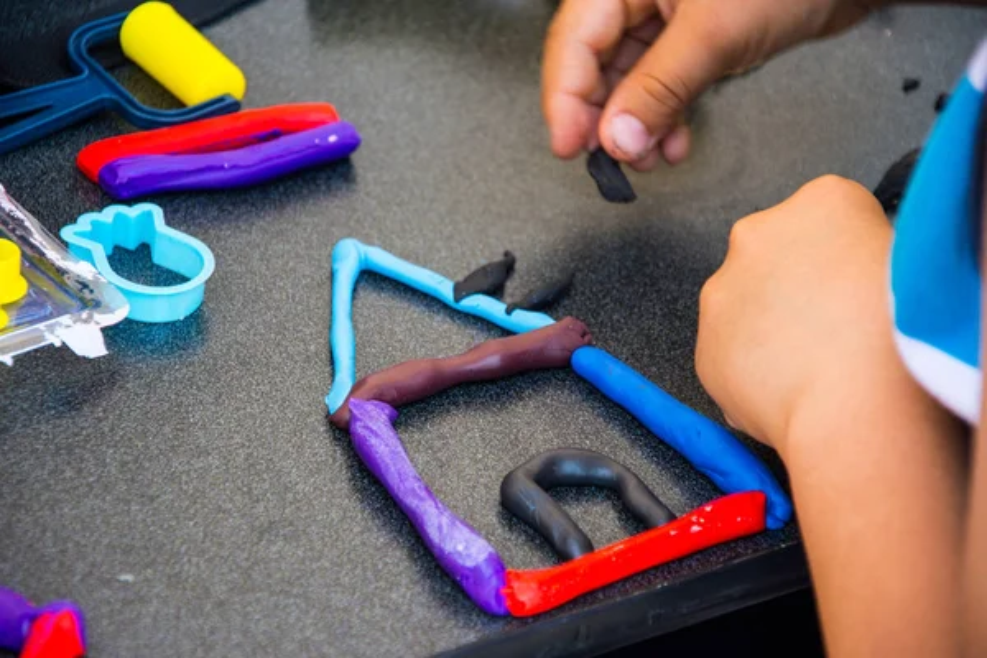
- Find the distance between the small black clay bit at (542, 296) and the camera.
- 56.8 cm
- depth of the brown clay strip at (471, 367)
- 53.5 cm
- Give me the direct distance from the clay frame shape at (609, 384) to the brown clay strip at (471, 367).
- 4.0 cm
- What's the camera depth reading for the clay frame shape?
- 53.7 cm
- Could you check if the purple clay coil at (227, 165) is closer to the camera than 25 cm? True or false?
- false
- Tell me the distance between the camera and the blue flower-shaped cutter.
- 56.5 cm
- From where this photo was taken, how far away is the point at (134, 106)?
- 60.9 cm
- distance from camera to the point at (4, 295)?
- 51.3 cm
